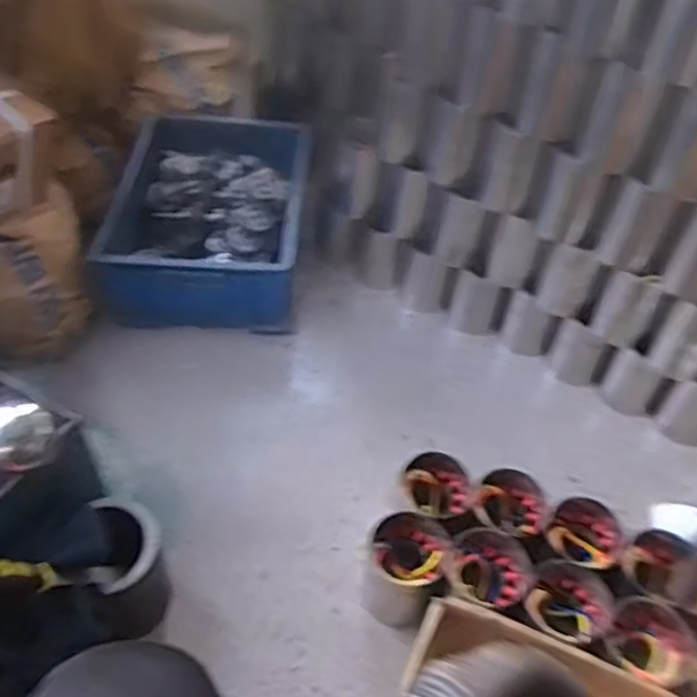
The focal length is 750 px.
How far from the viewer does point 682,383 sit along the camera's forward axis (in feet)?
3.497

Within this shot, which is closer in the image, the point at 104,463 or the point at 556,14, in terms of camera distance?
the point at 556,14

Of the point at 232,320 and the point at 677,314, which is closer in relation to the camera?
the point at 677,314

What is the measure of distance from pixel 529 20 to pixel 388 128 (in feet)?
0.856

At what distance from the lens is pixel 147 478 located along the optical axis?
102.6 cm

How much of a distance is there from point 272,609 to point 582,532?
15.42 inches

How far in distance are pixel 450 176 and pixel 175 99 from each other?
0.563m

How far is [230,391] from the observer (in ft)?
3.831

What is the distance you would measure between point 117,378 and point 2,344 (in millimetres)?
169

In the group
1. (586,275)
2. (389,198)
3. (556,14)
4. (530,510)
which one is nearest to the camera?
(556,14)

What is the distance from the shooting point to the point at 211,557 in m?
0.955

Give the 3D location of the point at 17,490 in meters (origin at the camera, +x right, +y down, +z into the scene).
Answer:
(-0.318, 0.136, 0.718)

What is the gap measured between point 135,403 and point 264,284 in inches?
10.55

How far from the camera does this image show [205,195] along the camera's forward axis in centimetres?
122.5

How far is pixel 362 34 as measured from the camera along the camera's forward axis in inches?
48.45

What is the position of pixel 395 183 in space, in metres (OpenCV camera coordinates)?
(0.070, -0.249, 1.129)

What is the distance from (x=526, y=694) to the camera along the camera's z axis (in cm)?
43.1

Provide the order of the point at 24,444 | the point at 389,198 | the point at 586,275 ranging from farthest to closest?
1. the point at 389,198
2. the point at 586,275
3. the point at 24,444

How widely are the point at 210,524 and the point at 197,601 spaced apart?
107 millimetres

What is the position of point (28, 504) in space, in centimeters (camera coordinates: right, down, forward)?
(-31.2, 15.2, 72.8)

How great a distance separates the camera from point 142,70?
1.243 metres

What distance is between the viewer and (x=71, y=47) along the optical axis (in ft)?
3.626

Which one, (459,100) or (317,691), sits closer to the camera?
(317,691)
